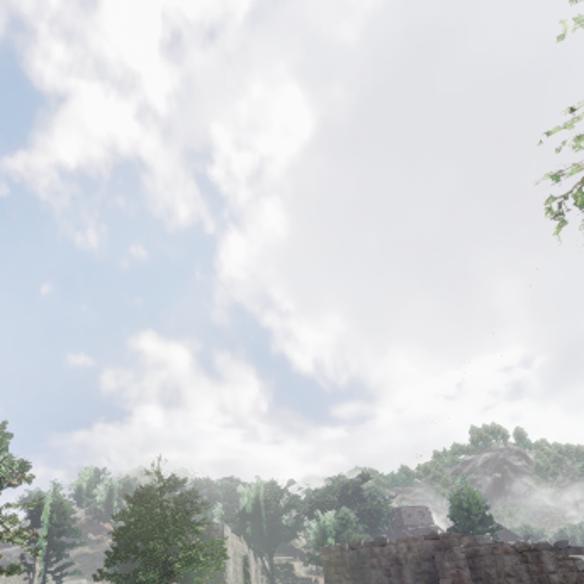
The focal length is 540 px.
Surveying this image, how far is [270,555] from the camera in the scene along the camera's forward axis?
61.1 metres

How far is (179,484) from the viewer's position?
18242 millimetres

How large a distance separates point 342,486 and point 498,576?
45.8 m

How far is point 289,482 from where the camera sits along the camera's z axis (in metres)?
64.6

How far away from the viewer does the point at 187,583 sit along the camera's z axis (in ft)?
81.8

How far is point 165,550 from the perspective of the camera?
17.0m

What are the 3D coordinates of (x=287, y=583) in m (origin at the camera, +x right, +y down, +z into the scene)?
(-0.64, 38.24, 65.80)

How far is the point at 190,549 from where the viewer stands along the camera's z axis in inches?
690

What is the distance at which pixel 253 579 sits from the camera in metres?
29.7

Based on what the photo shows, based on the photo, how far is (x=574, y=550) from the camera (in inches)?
1241

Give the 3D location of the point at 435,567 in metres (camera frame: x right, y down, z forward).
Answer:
(6.35, 12.74, 24.15)

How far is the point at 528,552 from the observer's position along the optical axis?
23.9 meters

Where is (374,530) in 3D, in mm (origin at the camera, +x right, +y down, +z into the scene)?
(9632, 29483, 64097)
